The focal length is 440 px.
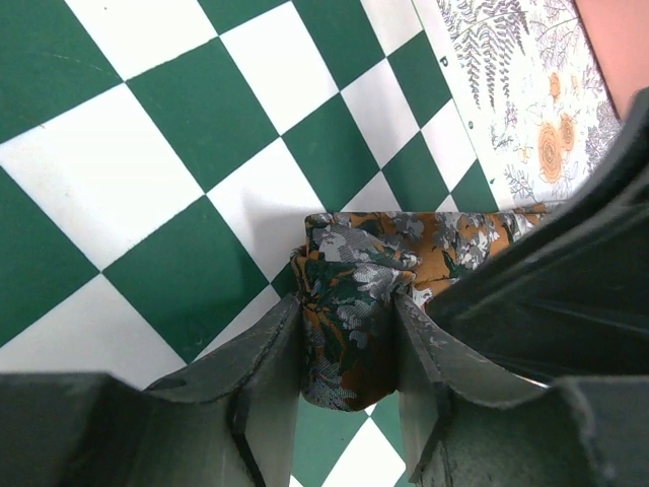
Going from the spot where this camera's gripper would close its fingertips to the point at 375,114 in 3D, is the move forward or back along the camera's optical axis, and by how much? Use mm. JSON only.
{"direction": "forward", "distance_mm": 42}

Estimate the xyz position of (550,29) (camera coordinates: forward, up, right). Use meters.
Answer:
(0.322, 0.164, 0.173)

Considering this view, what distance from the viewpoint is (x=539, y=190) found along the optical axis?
30.0cm

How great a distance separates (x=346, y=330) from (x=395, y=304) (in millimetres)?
19

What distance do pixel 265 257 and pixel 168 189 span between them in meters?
0.038

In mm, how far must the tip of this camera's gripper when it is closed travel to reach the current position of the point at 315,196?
44

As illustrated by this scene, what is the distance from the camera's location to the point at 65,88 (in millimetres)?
115

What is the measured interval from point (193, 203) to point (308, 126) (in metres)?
0.056

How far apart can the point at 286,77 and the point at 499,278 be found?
4.06 inches

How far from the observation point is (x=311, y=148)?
0.547 ft

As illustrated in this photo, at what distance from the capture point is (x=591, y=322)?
127 millimetres

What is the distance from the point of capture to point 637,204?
0.372 ft

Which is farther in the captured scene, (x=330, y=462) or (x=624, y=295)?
(x=330, y=462)

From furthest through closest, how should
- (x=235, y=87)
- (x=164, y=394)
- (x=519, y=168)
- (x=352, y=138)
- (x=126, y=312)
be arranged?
(x=519, y=168)
(x=352, y=138)
(x=235, y=87)
(x=126, y=312)
(x=164, y=394)

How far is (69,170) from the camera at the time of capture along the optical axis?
115 millimetres

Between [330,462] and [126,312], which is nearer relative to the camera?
[126,312]

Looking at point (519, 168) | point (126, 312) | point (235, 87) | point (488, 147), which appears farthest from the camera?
point (519, 168)

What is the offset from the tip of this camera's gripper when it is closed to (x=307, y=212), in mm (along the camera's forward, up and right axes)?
(15, 32, -14)

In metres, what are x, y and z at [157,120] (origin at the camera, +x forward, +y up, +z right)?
(0.130, 0.036, -0.048)

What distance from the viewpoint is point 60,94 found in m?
0.115

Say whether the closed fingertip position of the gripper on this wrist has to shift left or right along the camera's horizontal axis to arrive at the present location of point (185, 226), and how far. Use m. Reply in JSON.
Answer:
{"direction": "left", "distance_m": 0.050}

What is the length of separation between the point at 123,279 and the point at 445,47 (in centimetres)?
19.7

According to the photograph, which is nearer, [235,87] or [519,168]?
[235,87]

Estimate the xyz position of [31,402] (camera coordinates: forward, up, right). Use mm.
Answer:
(34, -12, -22)

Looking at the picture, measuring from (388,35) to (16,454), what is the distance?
0.679ft

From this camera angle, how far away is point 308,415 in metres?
0.160

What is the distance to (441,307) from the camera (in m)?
0.147
